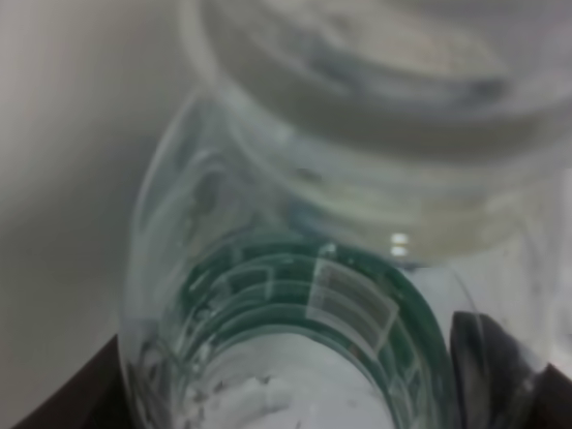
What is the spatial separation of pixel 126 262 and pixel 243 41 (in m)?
0.12

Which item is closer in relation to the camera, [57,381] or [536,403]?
[536,403]

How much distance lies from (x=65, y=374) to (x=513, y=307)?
195 millimetres

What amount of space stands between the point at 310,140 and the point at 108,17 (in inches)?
4.17

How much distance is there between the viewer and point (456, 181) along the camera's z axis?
0.31 meters

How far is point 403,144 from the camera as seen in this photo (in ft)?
1.01

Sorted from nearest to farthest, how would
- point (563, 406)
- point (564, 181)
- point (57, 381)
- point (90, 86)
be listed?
point (563, 406) → point (57, 381) → point (90, 86) → point (564, 181)

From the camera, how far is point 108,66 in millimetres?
271

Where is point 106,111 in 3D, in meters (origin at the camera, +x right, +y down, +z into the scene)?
(-0.075, -0.043, 0.263)

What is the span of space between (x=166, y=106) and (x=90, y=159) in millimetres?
41

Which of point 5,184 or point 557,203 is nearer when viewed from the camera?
point 5,184

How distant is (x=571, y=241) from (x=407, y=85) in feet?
0.36

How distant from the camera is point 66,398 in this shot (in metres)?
0.09

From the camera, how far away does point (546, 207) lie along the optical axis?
1.024 feet

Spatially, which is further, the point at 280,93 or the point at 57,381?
the point at 280,93

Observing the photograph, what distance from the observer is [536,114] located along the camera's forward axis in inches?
12.85

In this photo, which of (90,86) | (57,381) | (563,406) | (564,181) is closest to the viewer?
(563,406)

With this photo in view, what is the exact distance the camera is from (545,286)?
0.966 ft

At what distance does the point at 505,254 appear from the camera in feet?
0.98

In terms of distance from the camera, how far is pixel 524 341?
28.3 cm

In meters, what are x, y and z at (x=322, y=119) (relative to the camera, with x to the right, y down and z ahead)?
(0.017, -0.046, 0.300)

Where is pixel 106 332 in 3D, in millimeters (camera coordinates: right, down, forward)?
(-66, 44, 231)

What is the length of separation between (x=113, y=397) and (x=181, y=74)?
21.0cm
